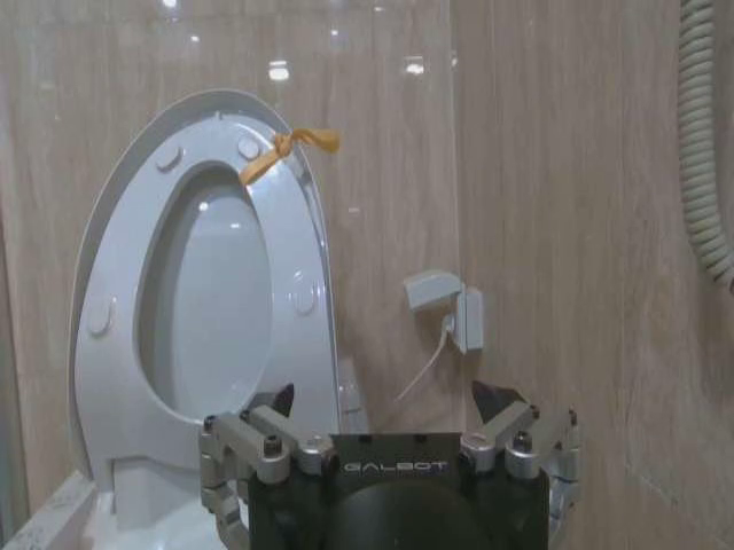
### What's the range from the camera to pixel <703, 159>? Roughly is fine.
11 inches

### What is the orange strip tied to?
The raised toilet seat

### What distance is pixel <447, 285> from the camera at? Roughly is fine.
29 inches

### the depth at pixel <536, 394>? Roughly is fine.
22 inches

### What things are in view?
Toilet, orange strap, white wall fixture, coiled cord, robot gripper

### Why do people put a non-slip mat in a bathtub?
It helps keep them from slipping on the wet surface.

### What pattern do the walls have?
The walls have a beige, wood-like grain of fine vertical streaks.

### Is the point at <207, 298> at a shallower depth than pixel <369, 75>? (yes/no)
yes

